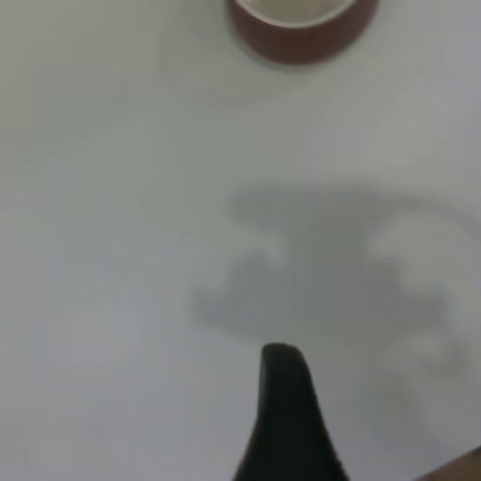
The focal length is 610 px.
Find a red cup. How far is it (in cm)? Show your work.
Location: (292, 40)
Endpoints: (237, 32), (361, 32)
Size in pixels = 361 − 237 = 124 px
Real size ≈ 7.9 cm
Distance = focal length × real size / size in pixels = 610 × 7.9 / 124 = 38.9 cm
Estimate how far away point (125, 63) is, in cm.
43.5
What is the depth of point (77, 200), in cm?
45.4
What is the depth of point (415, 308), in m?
0.401
